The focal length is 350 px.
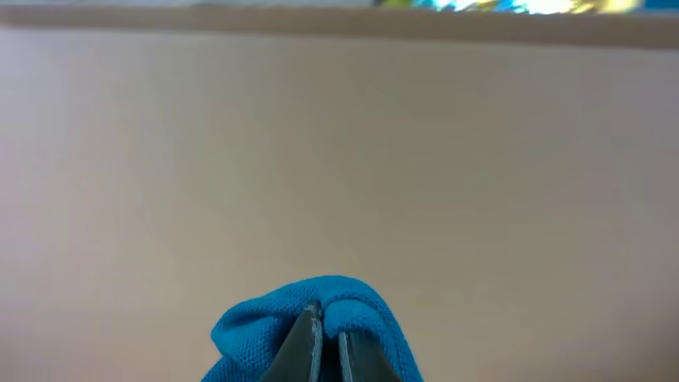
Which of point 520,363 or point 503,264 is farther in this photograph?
point 520,363

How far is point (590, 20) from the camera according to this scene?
1.151ft

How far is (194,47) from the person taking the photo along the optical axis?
42.3 cm

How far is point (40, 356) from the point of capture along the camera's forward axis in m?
0.673

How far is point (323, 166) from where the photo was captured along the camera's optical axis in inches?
17.63

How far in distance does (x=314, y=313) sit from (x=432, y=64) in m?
0.371

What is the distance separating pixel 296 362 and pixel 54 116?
590 mm

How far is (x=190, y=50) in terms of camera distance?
425 millimetres

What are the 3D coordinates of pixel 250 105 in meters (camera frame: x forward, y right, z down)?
(0.437, -0.108, -0.108)

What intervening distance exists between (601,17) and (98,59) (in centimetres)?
59.0

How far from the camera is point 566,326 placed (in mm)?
471

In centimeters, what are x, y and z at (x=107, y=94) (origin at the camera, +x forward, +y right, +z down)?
(45.9, -30.8, -12.8)

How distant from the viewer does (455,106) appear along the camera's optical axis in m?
0.399

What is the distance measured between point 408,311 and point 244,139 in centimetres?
33.8

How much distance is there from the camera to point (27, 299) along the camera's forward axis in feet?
2.036

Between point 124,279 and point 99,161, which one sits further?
point 124,279
